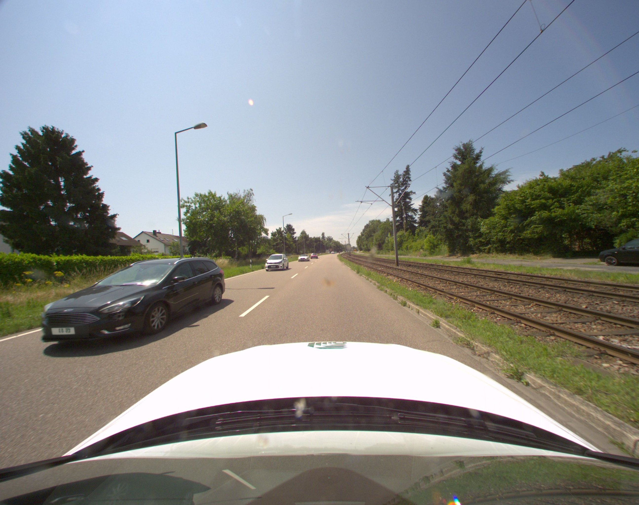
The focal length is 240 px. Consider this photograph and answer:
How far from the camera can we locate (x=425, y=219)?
219ft

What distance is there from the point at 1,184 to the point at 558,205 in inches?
1884

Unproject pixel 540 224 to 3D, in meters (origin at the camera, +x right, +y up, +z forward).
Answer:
(17.03, 2.04, 18.79)

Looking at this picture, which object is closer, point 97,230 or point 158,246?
point 97,230

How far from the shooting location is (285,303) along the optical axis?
7041mm

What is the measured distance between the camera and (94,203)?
24209 mm

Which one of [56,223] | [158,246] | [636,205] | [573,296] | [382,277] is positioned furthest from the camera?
[158,246]

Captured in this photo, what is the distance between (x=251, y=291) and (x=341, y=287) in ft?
12.0

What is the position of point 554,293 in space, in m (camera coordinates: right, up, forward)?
(6.56, -1.19, 6.81)

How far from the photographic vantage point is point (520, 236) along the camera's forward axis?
21.4 metres

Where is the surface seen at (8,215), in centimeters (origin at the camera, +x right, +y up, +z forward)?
(-2765, 309, 2094)

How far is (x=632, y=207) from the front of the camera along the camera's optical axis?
14.1 metres

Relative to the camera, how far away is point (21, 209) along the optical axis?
2179 centimetres

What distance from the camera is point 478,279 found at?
992 cm

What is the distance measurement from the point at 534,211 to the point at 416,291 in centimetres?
1889

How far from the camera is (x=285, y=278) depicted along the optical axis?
45.7 feet

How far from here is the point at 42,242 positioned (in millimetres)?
22165

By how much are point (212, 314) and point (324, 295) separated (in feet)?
12.1

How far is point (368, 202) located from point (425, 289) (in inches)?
549

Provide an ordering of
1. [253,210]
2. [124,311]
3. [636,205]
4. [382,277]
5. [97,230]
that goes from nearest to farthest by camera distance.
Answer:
[124,311] < [382,277] < [636,205] < [97,230] < [253,210]

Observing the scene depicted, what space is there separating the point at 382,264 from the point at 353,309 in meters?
17.5

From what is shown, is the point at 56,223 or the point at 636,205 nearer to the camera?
the point at 636,205

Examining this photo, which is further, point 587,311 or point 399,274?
point 399,274
